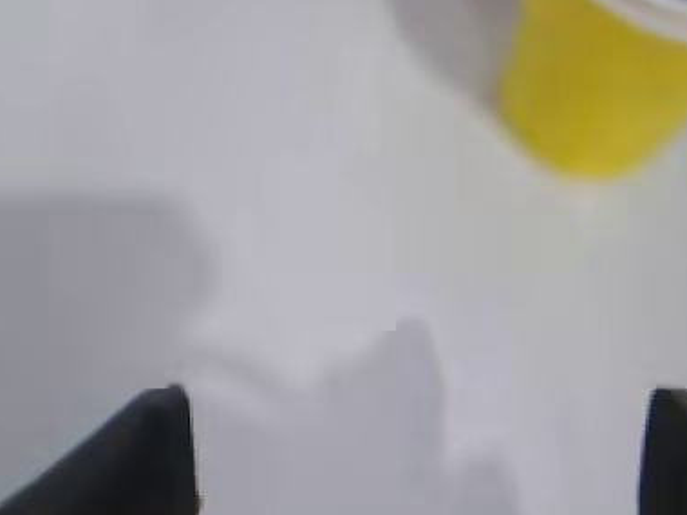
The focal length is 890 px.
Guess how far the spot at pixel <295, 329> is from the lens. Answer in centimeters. 20
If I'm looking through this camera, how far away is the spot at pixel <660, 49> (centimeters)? 16
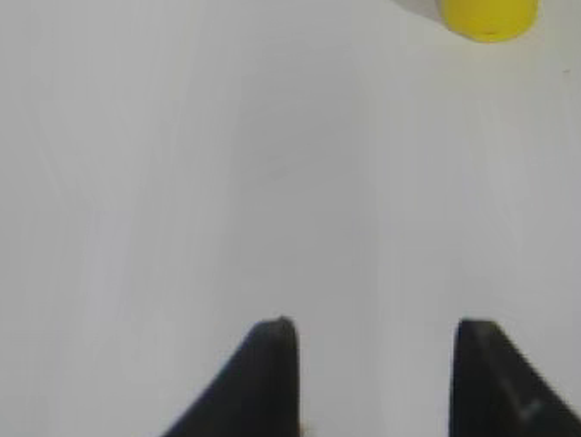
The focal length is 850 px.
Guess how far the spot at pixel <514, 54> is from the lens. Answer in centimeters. 40
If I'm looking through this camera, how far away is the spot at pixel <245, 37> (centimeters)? 43
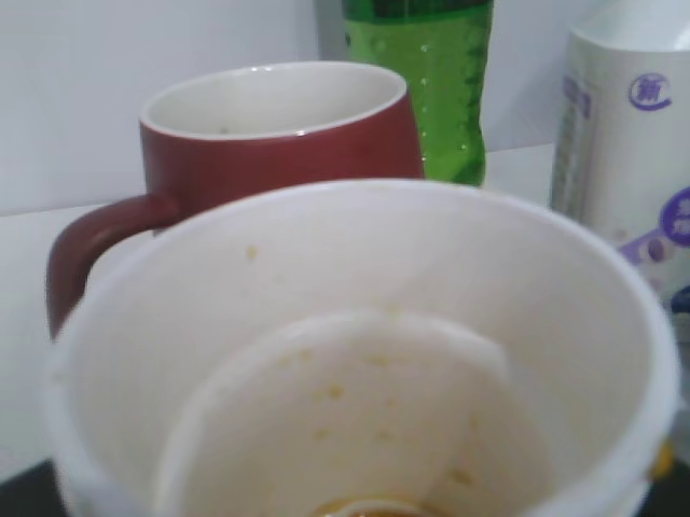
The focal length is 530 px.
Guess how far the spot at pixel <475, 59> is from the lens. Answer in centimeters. 20
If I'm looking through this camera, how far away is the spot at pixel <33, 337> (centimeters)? 20
